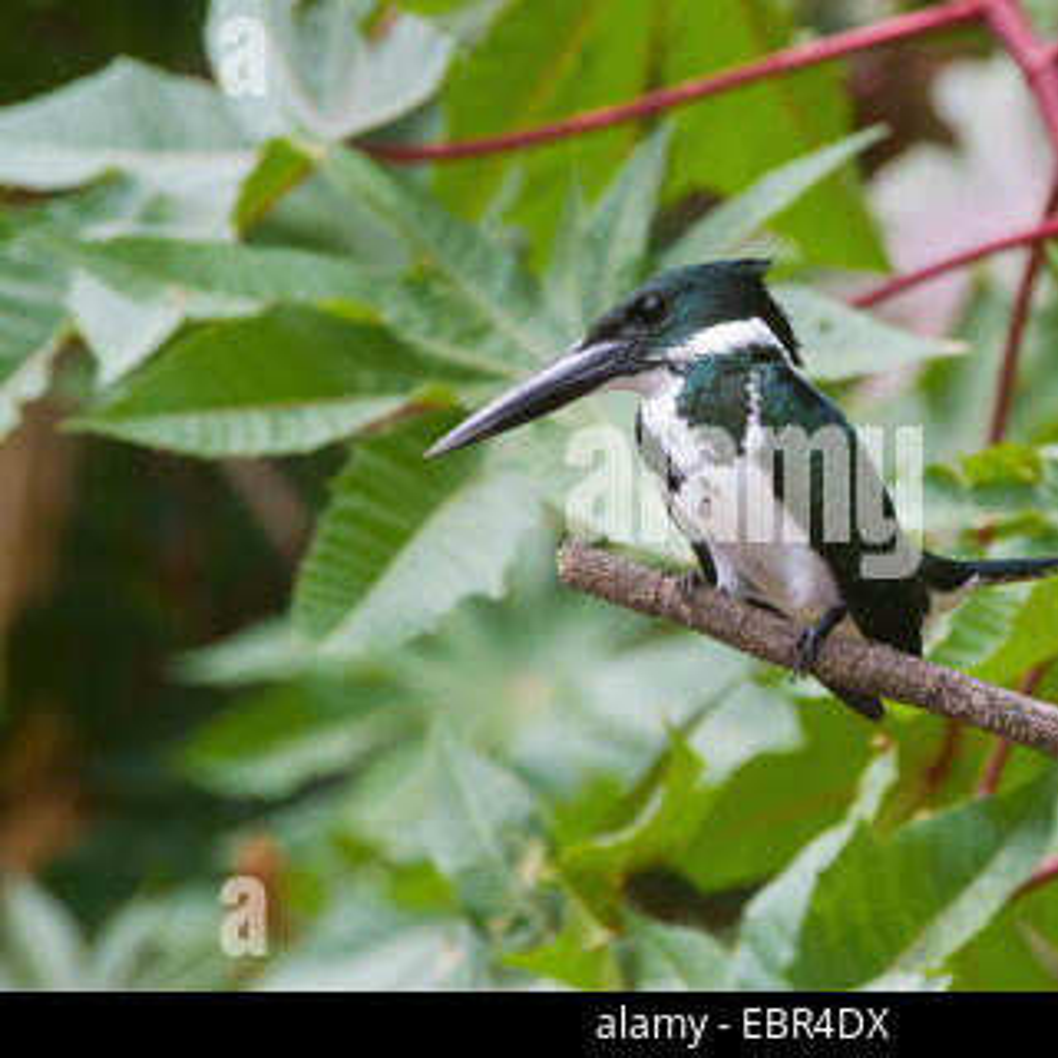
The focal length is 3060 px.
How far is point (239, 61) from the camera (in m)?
1.463
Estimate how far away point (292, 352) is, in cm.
136.4
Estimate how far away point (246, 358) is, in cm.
135.7
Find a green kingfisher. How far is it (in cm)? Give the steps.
Pixel: (752, 464)
Endpoints: (600, 319), (924, 623)
Apparent size = sqrt((924 - 600)^2 + (623 - 319)^2) = 444 px
Actual size: about 13.6 cm
Distance from the camera = focal length * actual size / apparent size = 3060 * 13.6 / 444 = 93.7 cm
